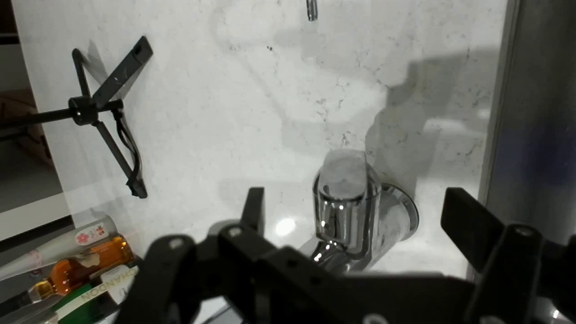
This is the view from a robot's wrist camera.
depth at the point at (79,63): 0.613 m
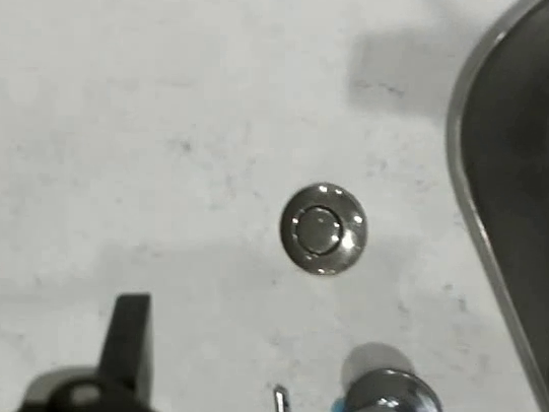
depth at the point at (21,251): 0.470 m
